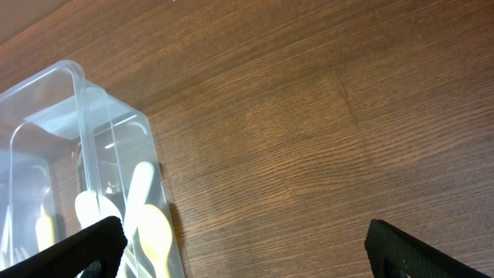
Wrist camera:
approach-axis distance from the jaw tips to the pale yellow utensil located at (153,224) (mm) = 108
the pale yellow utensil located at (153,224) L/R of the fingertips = left
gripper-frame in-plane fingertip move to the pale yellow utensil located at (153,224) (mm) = left by 87 / down by 101
